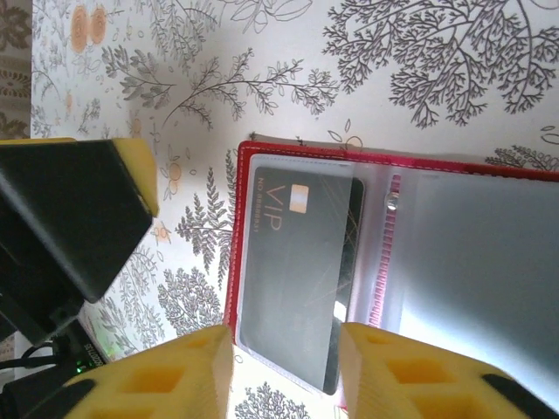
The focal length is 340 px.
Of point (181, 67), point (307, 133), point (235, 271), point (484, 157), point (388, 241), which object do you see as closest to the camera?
point (484, 157)

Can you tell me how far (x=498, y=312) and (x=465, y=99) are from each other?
0.07 m

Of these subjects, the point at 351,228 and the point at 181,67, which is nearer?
the point at 351,228

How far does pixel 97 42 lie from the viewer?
276 millimetres

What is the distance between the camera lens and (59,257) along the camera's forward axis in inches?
4.40

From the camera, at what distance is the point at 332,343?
142mm

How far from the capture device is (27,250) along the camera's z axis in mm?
107

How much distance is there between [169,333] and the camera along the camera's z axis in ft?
0.77

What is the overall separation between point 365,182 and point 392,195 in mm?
11

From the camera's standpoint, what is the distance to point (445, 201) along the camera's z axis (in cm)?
11.2

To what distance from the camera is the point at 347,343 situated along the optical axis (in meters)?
0.08

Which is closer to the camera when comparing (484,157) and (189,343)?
(189,343)

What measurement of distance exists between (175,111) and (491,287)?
0.19 m

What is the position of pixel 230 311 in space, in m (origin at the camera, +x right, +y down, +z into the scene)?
(-0.028, 0.055, 0.183)

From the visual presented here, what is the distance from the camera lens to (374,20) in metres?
0.12

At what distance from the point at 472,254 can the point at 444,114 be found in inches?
1.81

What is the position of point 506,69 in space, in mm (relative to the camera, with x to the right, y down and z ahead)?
(65, -41, 98)

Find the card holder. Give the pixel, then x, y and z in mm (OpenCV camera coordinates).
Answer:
[480,262], at (62, 17, 106)
